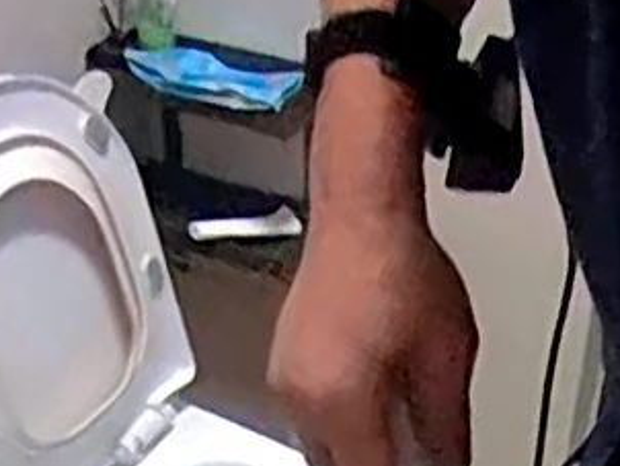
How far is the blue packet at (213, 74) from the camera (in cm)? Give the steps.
Opposite edges: (123, 55), (302, 88)
Physical size: about 21.8 cm
Size in pixels = sqrt((302 - 123)^2 + (88 - 55)^2) = 182 px
Focal length: about 1170 px
Depth = focal length * physical size / size in pixels = 1170 * 21.8 / 182 = 140.1 cm
